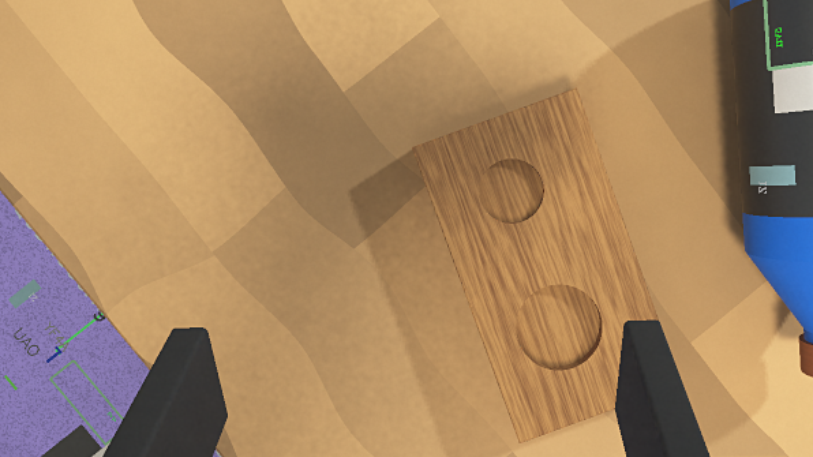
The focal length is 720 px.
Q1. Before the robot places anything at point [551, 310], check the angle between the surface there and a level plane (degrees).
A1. 0

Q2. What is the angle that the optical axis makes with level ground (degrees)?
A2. 83

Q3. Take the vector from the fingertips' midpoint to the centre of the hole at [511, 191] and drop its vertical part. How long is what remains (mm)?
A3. 39

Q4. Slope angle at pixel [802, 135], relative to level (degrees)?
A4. 42

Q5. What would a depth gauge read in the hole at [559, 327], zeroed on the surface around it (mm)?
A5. 6

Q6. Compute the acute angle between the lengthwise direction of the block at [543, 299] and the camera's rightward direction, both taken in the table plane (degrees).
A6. 70

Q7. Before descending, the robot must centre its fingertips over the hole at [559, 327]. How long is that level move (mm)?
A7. 60

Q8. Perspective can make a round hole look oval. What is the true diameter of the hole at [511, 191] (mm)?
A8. 27

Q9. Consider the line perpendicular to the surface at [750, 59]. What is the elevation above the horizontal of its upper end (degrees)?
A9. 13

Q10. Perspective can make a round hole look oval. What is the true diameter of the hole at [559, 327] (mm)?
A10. 36

